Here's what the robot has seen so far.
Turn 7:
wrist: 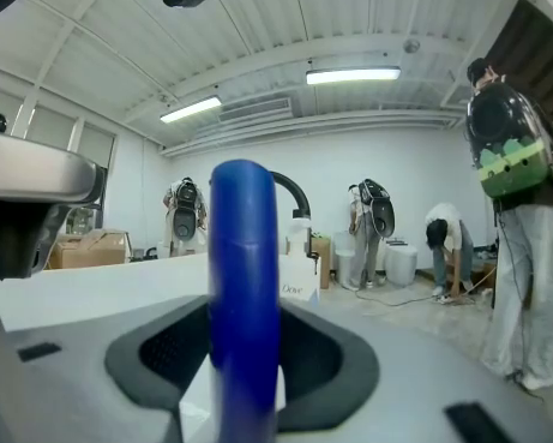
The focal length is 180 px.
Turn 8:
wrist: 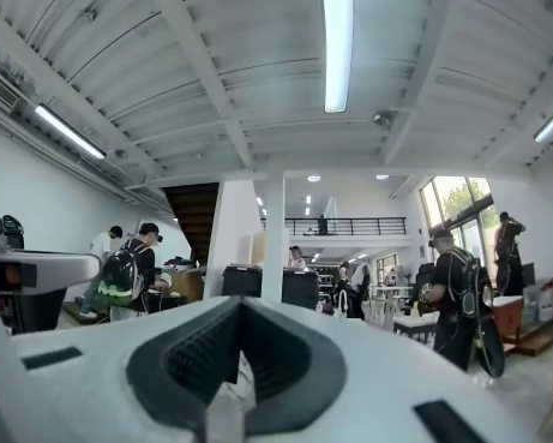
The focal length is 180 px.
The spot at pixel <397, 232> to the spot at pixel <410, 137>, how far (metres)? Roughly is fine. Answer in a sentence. That's roughly 3.4 m.
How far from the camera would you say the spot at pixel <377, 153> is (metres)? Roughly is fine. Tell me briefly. Approximately 2.3 m.
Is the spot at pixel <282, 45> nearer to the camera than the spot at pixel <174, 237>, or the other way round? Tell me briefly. The spot at pixel <282, 45>.
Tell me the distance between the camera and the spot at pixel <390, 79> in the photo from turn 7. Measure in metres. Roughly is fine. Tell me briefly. Estimated at 2.0 m.
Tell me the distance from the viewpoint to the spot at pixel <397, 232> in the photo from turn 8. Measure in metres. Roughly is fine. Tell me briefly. About 4.6 m from the camera.
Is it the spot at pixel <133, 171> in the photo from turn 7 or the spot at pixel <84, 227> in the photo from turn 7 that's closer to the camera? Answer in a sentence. The closer one is the spot at pixel <84, 227> in the photo from turn 7.
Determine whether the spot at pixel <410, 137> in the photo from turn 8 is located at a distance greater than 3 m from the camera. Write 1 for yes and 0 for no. 0
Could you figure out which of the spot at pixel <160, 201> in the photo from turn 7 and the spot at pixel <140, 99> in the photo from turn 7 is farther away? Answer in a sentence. The spot at pixel <160, 201> in the photo from turn 7 sits farther back.
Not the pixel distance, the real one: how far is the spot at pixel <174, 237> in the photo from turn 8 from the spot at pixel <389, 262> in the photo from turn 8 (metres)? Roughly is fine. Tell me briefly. ~6.2 m
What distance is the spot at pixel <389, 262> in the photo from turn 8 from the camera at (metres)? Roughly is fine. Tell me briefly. Close to 4.8 m.
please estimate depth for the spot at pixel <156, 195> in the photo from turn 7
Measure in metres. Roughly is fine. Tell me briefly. 3.3 m from the camera.
